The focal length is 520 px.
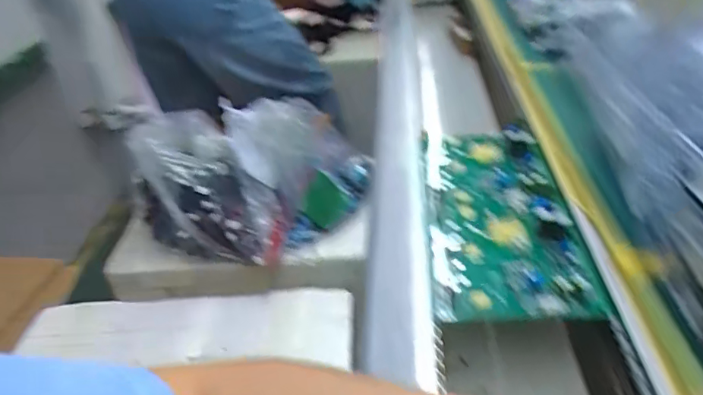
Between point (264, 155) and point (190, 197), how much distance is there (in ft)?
0.519

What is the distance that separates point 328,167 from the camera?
904 millimetres

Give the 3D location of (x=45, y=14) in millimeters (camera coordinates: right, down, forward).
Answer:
(-1354, -807, 2301)

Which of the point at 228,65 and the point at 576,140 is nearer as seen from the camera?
the point at 576,140

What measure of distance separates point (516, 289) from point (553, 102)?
1.010 feet

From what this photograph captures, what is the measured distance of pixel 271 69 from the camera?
49.59 inches

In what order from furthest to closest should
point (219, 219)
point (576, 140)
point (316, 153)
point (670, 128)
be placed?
point (316, 153) → point (219, 219) → point (576, 140) → point (670, 128)

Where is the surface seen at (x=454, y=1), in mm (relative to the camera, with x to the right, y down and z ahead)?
(278, -530, 1404)

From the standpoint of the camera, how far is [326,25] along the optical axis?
1828 mm

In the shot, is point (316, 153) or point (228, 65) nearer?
point (316, 153)

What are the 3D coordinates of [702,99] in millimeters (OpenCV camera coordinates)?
(230, -64, 341)

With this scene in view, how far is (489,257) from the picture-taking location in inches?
16.35

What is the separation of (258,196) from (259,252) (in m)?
0.109

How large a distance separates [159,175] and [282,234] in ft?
0.685

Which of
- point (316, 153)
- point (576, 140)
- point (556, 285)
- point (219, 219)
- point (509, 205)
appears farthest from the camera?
point (316, 153)

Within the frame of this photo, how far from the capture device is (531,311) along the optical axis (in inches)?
14.38

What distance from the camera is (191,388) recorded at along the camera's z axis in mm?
280

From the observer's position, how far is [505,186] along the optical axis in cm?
48.4

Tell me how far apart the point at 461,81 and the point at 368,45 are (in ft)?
1.054

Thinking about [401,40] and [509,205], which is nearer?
[509,205]

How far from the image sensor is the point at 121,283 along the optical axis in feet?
2.707

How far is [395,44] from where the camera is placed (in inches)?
49.62

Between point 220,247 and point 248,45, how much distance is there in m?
0.616
